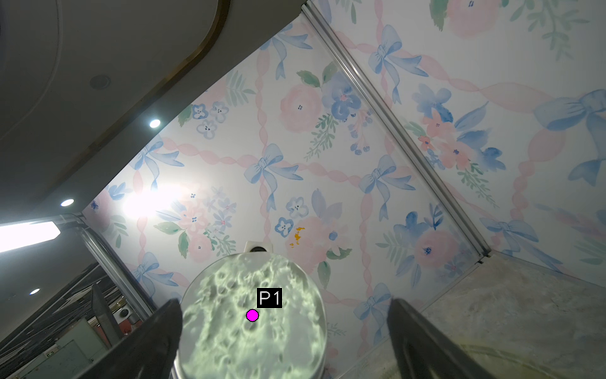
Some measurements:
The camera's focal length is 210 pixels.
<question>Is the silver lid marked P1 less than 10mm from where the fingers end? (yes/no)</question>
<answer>no</answer>
